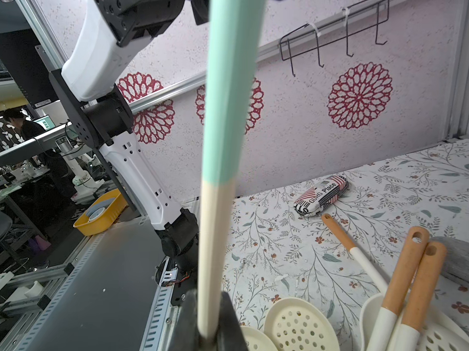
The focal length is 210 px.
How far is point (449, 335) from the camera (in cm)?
25.0
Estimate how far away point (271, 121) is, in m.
0.672
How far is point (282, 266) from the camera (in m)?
0.454
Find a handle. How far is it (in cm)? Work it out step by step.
Pixel: (434, 257)
Edge pixels: (410, 326), (438, 242)
Apparent size = √((438 - 410)² + (326 - 242)²) = 89 px
Actual size ≈ 11.8 cm
Distance = focal length · actual size / apparent size = 210 · 11.8 / 89 = 27.8 cm
